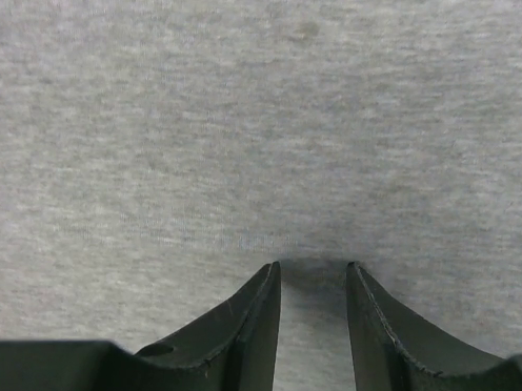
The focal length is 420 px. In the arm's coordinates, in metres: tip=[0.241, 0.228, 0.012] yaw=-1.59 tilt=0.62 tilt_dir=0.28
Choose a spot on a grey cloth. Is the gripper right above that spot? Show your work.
Grey cloth: pixel (185, 126)
Spot straight below the gripper: (315, 270)
Error right in the image ≈ -0.046 m
Error up in the image ≈ 0.051 m
Image right, in the arm's axes = (cos(yaw), sin(yaw)) = (cos(-1.59), sin(-1.59)) = (-0.019, -1.000)
Image up, in the arm's axes = (-sin(yaw), cos(yaw)) = (1.000, -0.019)
Move = error right × image right + error up × image up = -0.046 × (-0.019, -1.000) + 0.051 × (1.000, -0.019) = (0.052, 0.045) m
Goal = tip + move = (0.241, 0.228) + (0.052, 0.045) = (0.293, 0.273) m
Length of the move = √(0.052² + 0.045²) = 0.069 m
Lined up (within 0.02 m)? 0.069 ≥ 0.02, so no
